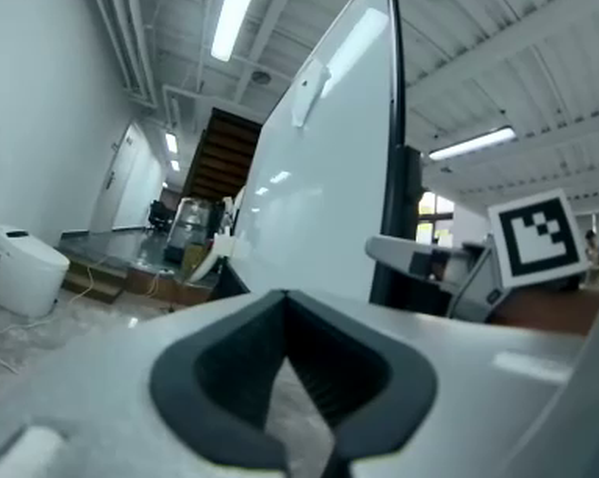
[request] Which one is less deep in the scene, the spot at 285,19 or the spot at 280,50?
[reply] spot at 285,19
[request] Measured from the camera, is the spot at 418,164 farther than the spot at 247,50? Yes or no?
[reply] No
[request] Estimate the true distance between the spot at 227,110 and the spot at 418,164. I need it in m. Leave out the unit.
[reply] 3.08
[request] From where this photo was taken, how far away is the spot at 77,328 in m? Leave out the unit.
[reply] 1.25
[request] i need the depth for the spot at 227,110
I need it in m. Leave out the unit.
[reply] 2.67
